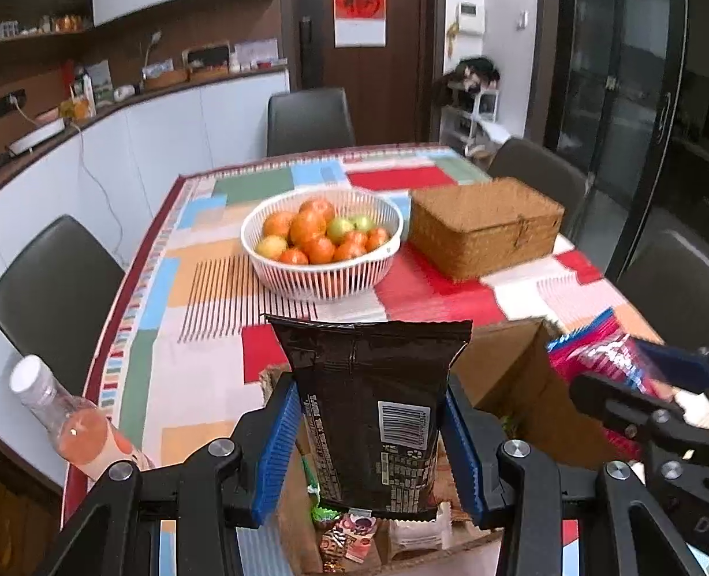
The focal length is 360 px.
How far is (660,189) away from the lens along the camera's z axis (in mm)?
1040

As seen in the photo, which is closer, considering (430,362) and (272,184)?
(430,362)

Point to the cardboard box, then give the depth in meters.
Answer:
(517, 390), 0.326 meters

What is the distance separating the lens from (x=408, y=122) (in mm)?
2348

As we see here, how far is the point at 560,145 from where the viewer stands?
1.611 m

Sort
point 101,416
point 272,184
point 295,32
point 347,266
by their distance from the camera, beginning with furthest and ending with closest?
point 295,32 > point 272,184 > point 347,266 > point 101,416

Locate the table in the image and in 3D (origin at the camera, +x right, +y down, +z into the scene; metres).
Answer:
(188,361), at (-0.227, 0.099, 0.440)

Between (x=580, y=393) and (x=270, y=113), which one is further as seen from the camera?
(x=270, y=113)

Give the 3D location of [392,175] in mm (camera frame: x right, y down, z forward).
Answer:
(100, -303, 918)

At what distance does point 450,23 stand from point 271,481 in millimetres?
2501

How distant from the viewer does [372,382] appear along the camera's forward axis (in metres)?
0.102

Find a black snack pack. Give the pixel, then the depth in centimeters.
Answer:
[373,407], 10.5 centimeters

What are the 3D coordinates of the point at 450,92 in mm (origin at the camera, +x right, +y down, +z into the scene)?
(615, -1286, 2020)

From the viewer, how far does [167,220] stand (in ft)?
2.554

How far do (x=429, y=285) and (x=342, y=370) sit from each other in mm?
464

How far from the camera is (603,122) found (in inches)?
49.05

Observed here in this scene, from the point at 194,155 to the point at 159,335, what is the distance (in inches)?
62.24

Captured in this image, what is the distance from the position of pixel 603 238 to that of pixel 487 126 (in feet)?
3.082

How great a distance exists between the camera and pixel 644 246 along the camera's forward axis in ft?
3.943

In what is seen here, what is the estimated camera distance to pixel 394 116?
90.60 inches
